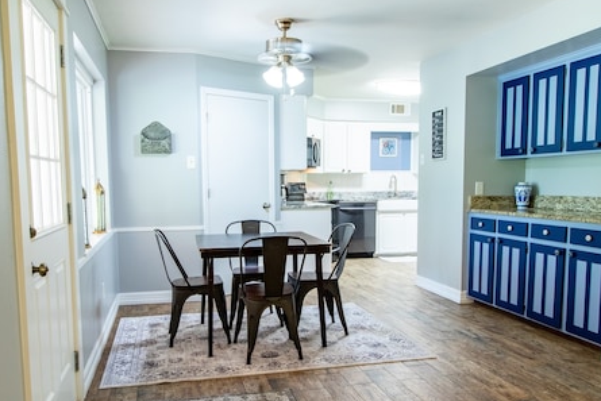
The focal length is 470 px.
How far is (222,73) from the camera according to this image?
15.9ft

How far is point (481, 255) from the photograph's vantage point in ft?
14.6

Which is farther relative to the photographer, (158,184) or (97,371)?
(158,184)

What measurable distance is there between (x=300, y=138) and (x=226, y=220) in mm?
1326

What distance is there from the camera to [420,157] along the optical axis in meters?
5.31

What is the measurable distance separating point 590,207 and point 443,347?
1.77m

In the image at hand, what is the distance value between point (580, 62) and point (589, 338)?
2.03m

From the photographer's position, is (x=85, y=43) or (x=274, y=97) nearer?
(x=85, y=43)

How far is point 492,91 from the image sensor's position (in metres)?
4.66

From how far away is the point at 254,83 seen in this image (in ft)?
16.7

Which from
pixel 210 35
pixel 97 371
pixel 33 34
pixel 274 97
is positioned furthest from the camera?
pixel 274 97

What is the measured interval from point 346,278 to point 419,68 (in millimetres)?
2559

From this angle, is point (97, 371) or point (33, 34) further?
point (97, 371)

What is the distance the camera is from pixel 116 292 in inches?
172

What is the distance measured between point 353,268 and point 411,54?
113 inches

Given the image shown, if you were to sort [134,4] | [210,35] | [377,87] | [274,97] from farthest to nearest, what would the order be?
[377,87] > [274,97] > [210,35] > [134,4]

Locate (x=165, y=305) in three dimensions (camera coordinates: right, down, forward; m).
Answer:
(-1.31, 1.02, 4.48)

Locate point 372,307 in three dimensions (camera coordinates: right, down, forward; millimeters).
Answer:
(673, 1018, 4518)

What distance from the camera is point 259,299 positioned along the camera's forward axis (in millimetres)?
3028

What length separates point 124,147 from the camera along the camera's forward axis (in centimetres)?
443

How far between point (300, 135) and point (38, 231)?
12.7ft

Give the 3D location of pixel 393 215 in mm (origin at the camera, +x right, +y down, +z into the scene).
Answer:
(1444, 244, 7568)

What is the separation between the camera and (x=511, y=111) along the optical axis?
4488 mm
